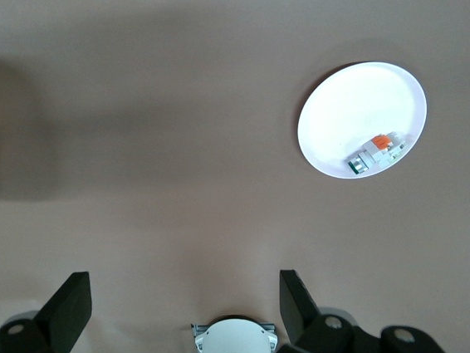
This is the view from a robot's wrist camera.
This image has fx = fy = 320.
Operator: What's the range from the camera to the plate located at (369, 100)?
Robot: 47 centimetres
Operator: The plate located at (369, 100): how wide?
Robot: 19 centimetres
